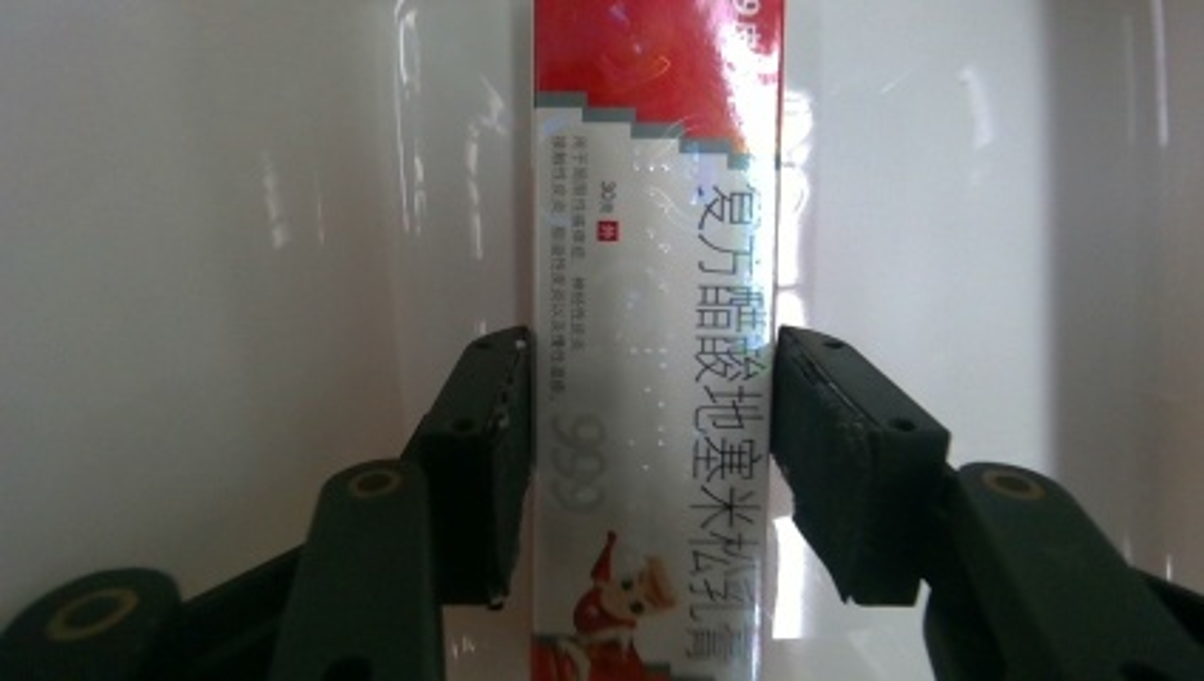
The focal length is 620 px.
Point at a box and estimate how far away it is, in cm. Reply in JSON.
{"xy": [657, 72], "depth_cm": 8.4}
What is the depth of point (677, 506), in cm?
8.6
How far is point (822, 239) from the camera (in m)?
0.13
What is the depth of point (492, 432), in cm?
7.1
